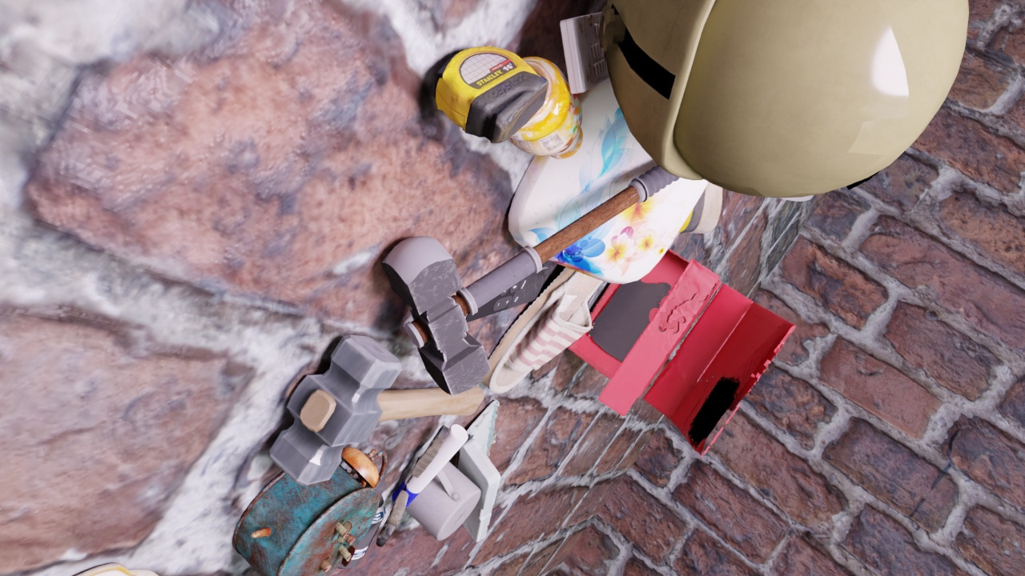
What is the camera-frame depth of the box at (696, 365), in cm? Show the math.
Edge pixels: (597, 298), (746, 395)
True span across the line of sight ~ 24.6 cm
Apparent span = sqrt((746 - 597)**2 + (395 - 298)**2) = 178 px
Focal length ~ 730 px
Depth = focal length * true span / apparent span = 730 * 24.6 / 178 = 100.9 cm
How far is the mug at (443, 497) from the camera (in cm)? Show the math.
Edge pixels: (469, 479), (424, 528)
True span across the line of sight ~ 8.2 cm
Apparent span = sqrt((469 - 424)**2 + (528 - 479)**2) = 67 px
Depth = focal length * true span / apparent span = 730 * 8.2 / 67 = 89.3 cm
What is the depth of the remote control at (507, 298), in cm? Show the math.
Edge pixels: (469, 321), (556, 265)
True span across the line of sight ~ 11.2 cm
Apparent span = sqrt((556 - 469)**2 + (321 - 265)**2) = 103 px
Depth = focal length * true span / apparent span = 730 * 11.2 / 103 = 79.4 cm
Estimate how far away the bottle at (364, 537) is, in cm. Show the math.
Edge pixels: (382, 491), (340, 568)
True span across the line of sight ~ 9.2 cm
Apparent span = sqrt((382 - 340)**2 + (568 - 491)**2) = 88 px
Depth = focal length * true span / apparent span = 730 * 9.2 / 88 = 76.3 cm
